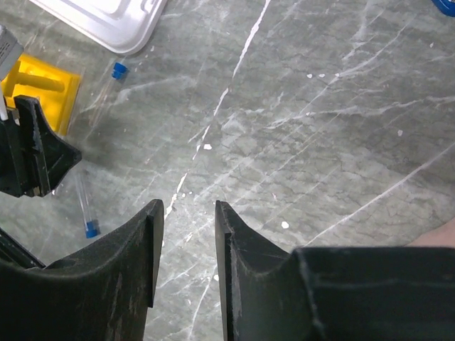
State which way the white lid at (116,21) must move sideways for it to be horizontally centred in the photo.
right

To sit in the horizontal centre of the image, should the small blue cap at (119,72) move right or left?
right

